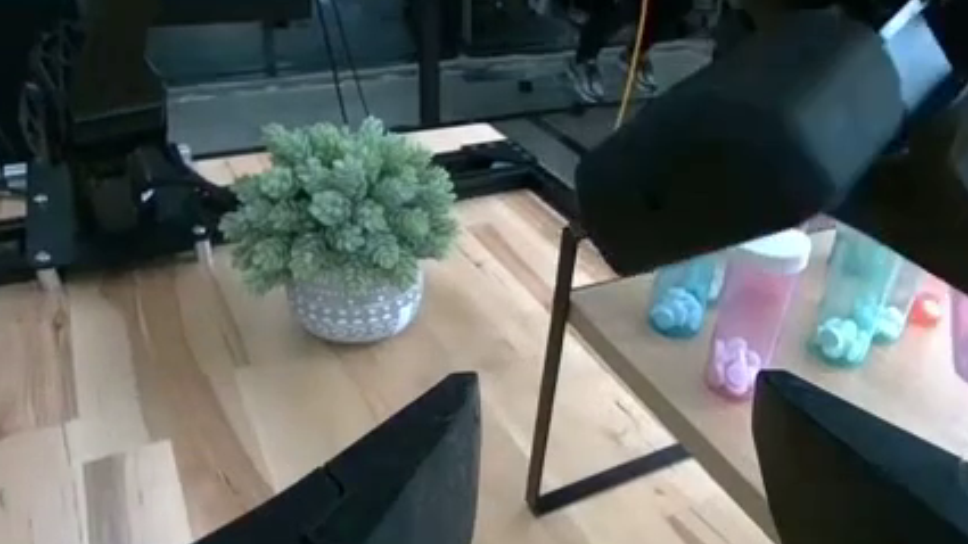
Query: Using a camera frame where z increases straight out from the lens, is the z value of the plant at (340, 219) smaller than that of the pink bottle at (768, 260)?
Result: No.
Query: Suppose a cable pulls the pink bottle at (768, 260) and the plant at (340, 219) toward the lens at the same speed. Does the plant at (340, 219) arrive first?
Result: No.
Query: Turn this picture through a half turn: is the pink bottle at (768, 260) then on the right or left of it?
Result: Left.
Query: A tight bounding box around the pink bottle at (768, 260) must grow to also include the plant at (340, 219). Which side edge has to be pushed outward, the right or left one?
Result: Left.
